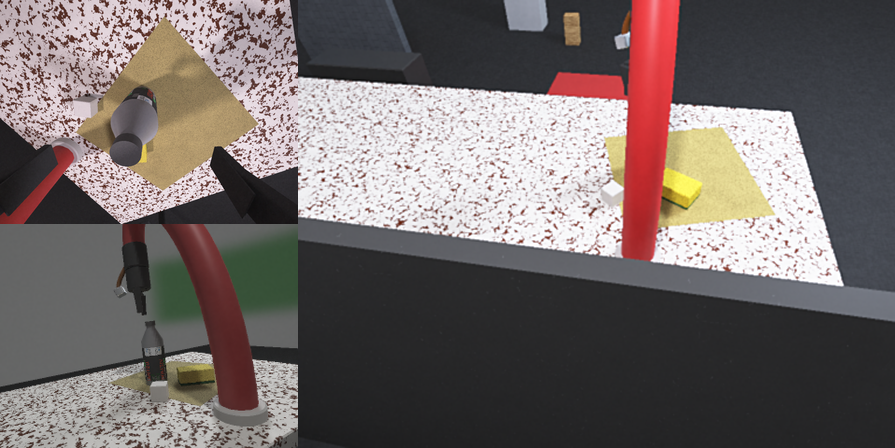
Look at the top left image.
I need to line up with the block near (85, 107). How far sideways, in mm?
128 millimetres left.

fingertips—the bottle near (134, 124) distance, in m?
0.052 metres.

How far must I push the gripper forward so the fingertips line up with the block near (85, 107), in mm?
176 millimetres.

